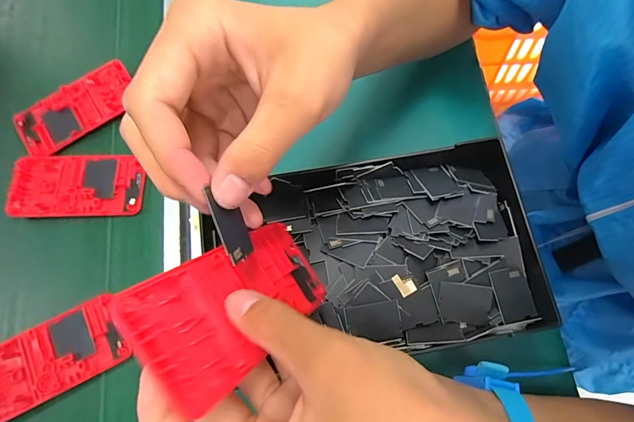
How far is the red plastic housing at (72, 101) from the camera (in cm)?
37.5
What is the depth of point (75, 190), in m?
0.344
